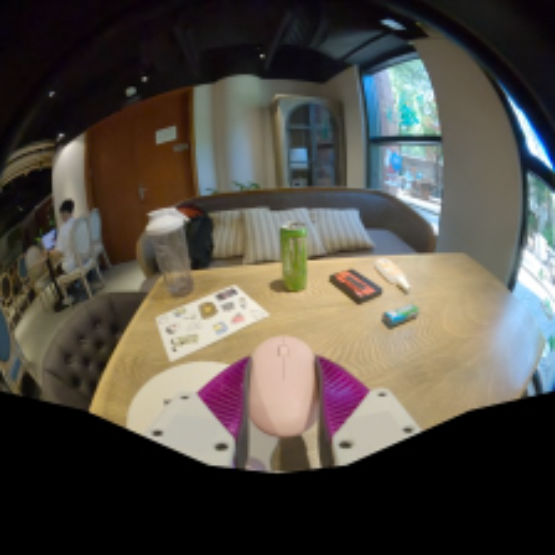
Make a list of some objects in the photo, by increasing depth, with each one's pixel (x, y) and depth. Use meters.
1. white round placemat: [147, 405], 0.238 m
2. battery: [407, 313], 0.370 m
3. sticker sheet: [189, 328], 0.403 m
4. clear plastic bottle: [164, 229], 0.414 m
5. green can: [293, 236], 0.434 m
6. black red cassette tape: [353, 283], 0.485 m
7. striped pillow: [340, 229], 1.247 m
8. striped pillow: [261, 226], 1.260 m
9. black backpack: [199, 229], 1.296 m
10. striped pillow: [229, 234], 1.339 m
11. grey sofa: [395, 229], 1.351 m

